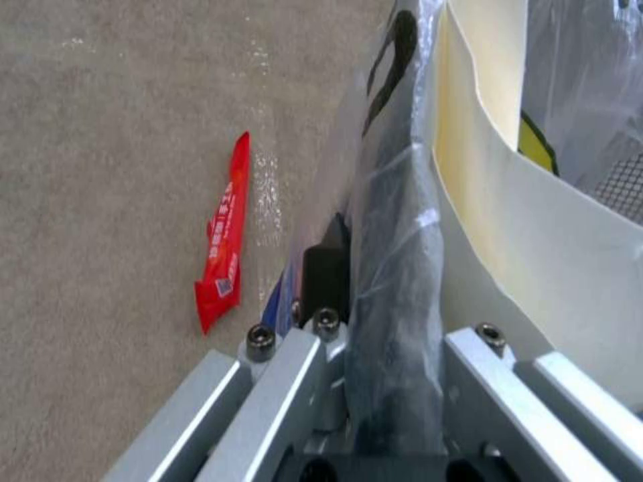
The distance between the camera and the point at <39, 161> comes out to 0.432 m.
The point at <22, 67> sits 0.468 m from the camera.
distance from the point at <207, 292> to the point at <92, 288> is roughly 0.140 m
